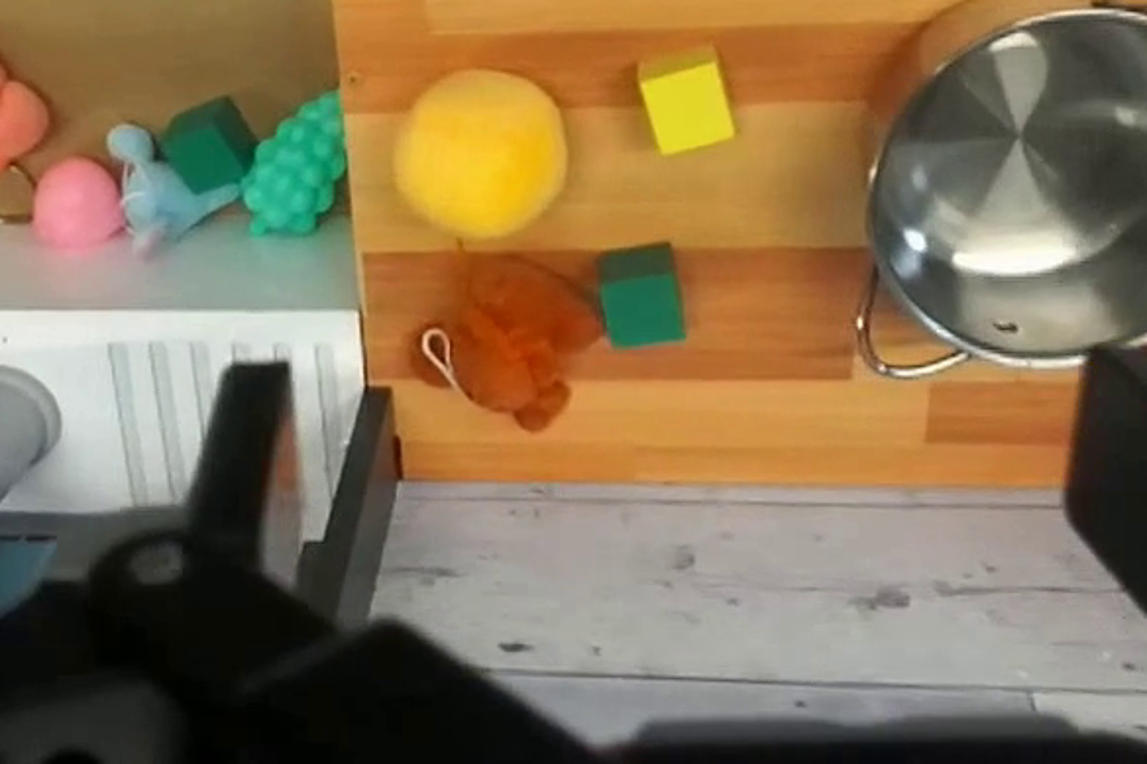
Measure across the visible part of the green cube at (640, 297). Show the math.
Physical span ≈ 3.8 cm
Edges: (633, 249), (647, 344)
Apparent span = √((647 − 633)² + (344 − 249)²) = 96 px
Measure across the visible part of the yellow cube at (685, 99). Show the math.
Physical span ≈ 3.5 cm
Edges: (674, 53), (697, 146)
Apparent span = √((697 − 674)² + (146 − 53)²) = 96 px
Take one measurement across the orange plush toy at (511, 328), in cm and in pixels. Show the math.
Physical span ≈ 6.2 cm
Edges: (474, 401), (543, 267)
Apparent span = √((543 − 474)² + (401 − 267)²) = 151 px
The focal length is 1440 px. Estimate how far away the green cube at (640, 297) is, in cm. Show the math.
Depth = focal length × physical span / apparent span = 1440 × 3.8 / 96 = 57.0 cm
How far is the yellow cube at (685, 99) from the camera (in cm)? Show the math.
Depth = focal length × physical span / apparent span = 1440 × 3.5 / 96 = 52.5 cm
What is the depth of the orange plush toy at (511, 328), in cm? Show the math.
Depth = focal length × physical span / apparent span = 1440 × 6.2 / 151 = 59.1 cm
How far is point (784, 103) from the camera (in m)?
0.551
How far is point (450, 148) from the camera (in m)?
0.517
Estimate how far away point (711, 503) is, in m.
0.615
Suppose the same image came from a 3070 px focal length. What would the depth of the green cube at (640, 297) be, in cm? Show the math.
Depth = focal length × physical span / apparent span = 3070 × 3.8 / 96 = 121.5 cm
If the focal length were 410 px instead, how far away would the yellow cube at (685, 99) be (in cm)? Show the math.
Depth = focal length × physical span / apparent span = 410 × 3.5 / 96 = 14.9 cm
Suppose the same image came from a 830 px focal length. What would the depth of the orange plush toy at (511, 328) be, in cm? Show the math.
Depth = focal length × physical span / apparent span = 830 × 6.2 / 151 = 34.1 cm
